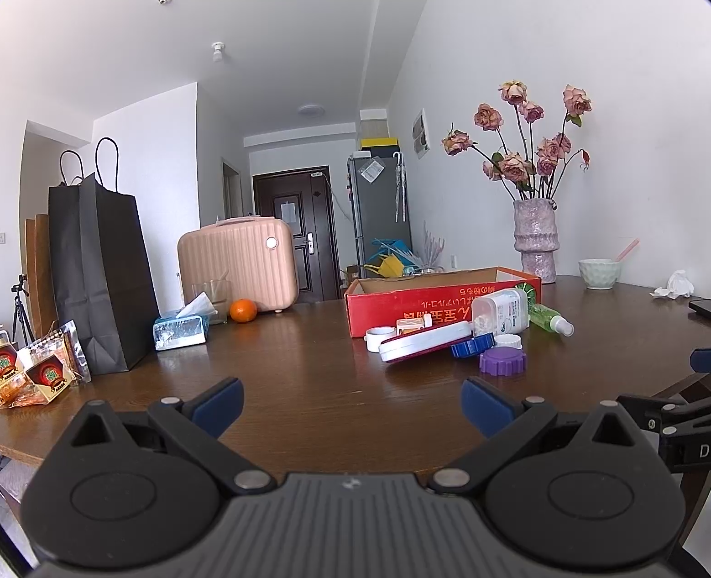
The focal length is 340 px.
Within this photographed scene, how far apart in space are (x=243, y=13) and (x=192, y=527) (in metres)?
2.781

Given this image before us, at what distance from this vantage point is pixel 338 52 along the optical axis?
2.548 metres

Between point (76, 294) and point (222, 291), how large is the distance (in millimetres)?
392

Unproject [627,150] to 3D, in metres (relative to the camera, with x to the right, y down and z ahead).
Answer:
(0.711, -0.367, 0.624)

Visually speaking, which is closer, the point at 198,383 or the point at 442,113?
the point at 198,383

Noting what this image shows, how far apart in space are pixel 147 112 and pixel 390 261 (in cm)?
287.4

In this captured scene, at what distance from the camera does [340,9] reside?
1.891m

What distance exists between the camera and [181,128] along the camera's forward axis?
8.768 feet

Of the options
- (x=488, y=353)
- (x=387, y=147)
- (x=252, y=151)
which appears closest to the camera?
(x=488, y=353)

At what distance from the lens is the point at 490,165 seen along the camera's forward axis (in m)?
0.890

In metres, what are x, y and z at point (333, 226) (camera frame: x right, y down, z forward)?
(-0.324, -0.933, 5.057)

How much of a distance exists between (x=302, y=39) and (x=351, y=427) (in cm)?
300.8

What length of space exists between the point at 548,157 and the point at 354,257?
438.7 cm

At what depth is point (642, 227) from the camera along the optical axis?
2.075 feet

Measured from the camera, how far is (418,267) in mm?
2691

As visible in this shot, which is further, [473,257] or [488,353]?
[473,257]

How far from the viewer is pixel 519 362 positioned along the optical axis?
32.7 centimetres

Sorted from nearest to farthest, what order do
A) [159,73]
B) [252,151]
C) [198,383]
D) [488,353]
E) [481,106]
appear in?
[488,353] → [198,383] → [481,106] → [159,73] → [252,151]

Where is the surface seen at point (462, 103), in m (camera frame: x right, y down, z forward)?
(0.598, -1.034, 1.638)

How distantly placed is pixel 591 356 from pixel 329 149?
5119mm

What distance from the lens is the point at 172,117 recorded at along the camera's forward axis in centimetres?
264.8

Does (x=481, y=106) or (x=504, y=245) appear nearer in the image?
(x=481, y=106)

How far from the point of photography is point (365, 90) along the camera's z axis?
10.804 feet
